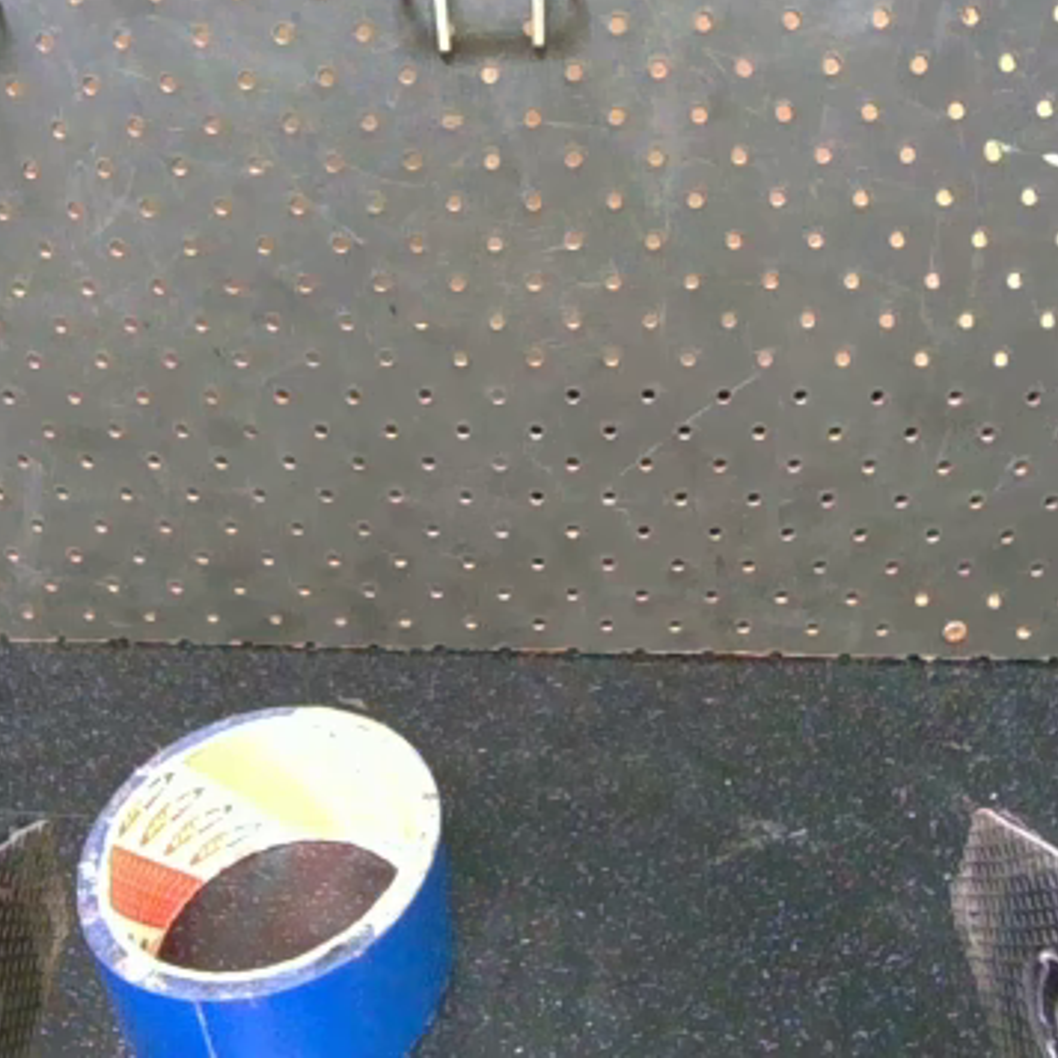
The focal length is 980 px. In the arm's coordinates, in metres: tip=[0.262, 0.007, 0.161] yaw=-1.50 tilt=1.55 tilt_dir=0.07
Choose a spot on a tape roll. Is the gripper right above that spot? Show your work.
Tape roll: at (263, 884)
Spot straight below the gripper: below the picture
Error right in the picture ≈ -0.080 m
Error up in the picture ≈ 0.127 m
Picture right, in the arm's axes = (cos(yaw), sin(yaw)) = (cos(-1.50), sin(-1.50)) = (0.071, -0.997)
Picture up, in the arm's axes = (-sin(yaw), cos(yaw)) = (0.997, 0.071)
Move = error right × picture right + error up × picture up = -0.080 × (0.071, -0.997) + 0.127 × (0.997, 0.071) = (0.121, 0.089) m
New position = tip + move = (0.262, 0.007) + (0.121, 0.089) = (0.383, 0.096) m
Length of the move = √(0.121² + 0.089²) = 0.150 m
Lined up (within 0.02 m)? 0.150 ≥ 0.02, so no
